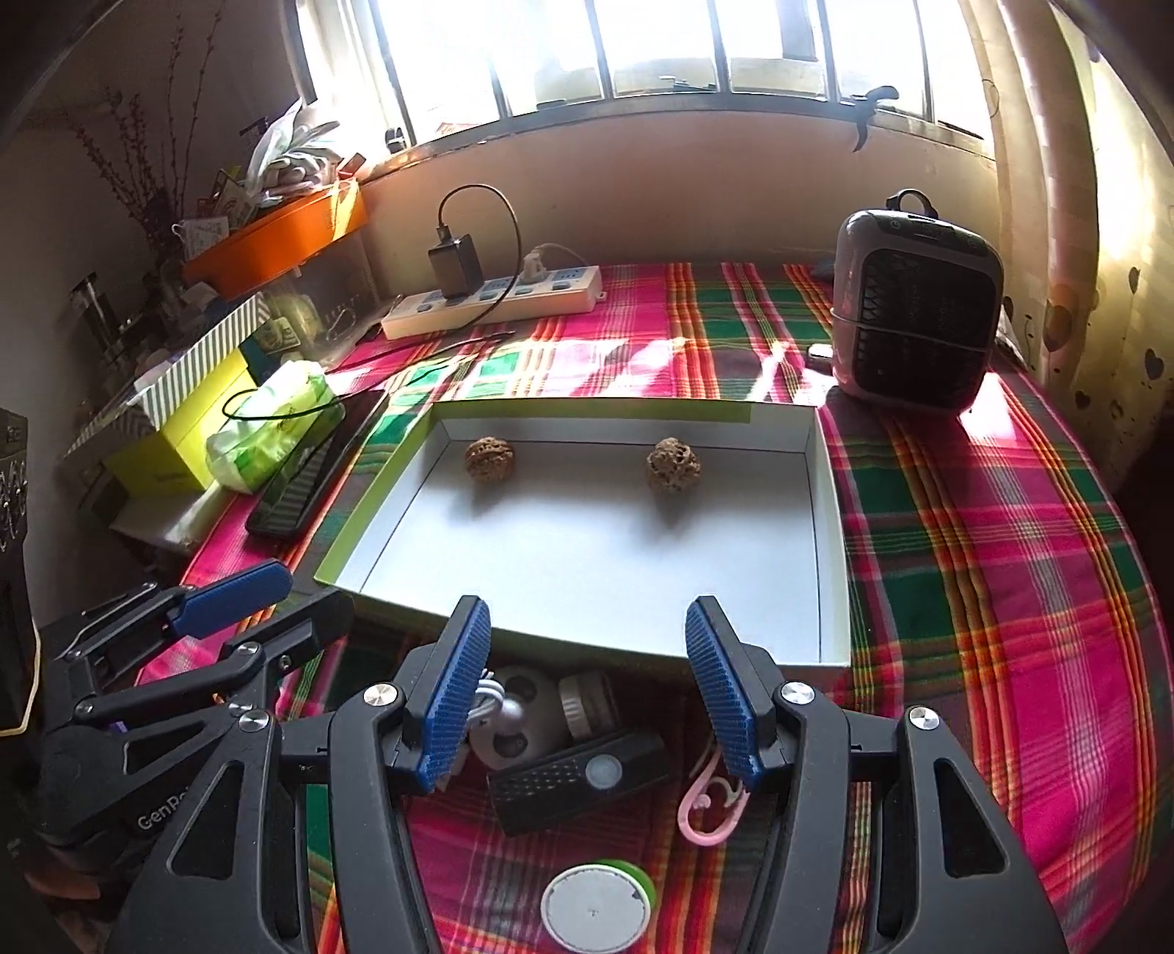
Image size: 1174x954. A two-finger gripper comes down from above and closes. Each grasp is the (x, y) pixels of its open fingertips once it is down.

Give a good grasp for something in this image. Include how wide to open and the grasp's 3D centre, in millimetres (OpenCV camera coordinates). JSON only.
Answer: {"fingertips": [[437, 485], [555, 459]], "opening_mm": 76, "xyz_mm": [-54, -12, 270]}

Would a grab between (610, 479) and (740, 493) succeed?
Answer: Yes

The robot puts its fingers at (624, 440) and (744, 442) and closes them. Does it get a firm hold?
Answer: No

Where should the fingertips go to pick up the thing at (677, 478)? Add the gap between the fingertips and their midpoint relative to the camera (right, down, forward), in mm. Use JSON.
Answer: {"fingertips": [[627, 487], [719, 482]], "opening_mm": 49, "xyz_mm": [48, -4, 238]}

